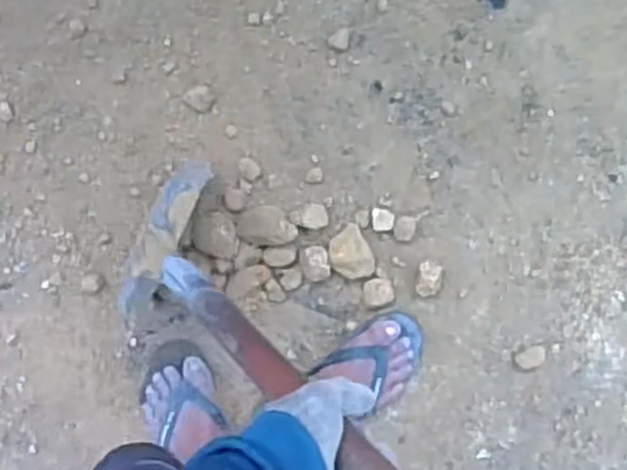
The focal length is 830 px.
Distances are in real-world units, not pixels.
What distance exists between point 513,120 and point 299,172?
1.012 feet

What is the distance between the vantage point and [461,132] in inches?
46.55

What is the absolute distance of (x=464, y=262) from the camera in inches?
47.01

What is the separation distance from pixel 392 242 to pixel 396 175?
0.097 m

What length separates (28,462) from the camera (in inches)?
46.46

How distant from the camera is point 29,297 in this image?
1.172 metres

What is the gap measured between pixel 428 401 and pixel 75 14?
72.5cm

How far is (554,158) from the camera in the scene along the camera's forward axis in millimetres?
1184

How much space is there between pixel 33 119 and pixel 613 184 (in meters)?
0.815

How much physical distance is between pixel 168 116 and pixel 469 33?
43.7 cm

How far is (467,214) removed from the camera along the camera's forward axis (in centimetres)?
119.3

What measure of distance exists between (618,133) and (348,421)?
0.740 meters

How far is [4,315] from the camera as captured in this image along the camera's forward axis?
117.2 cm

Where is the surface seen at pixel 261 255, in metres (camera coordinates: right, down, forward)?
(-0.074, 0.028, 1.154)

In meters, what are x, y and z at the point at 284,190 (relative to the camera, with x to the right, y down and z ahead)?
(-0.043, -0.064, 1.175)

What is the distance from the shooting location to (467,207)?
1.192 meters

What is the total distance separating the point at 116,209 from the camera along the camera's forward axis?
3.804 ft

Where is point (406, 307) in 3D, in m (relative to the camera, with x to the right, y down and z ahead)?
(0.130, 0.103, 1.182)
